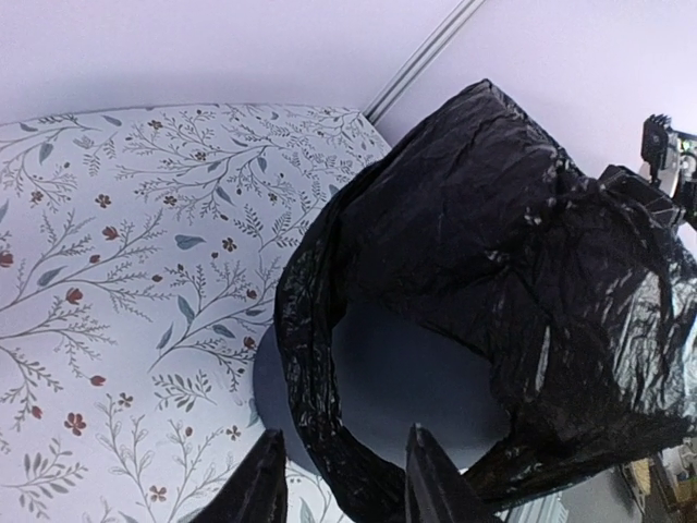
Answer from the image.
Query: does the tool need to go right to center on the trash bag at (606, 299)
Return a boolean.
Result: True
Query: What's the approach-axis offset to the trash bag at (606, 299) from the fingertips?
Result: 19 millimeters
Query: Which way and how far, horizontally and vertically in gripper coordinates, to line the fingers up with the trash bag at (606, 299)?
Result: Right: 81 millimeters / up: 34 millimeters
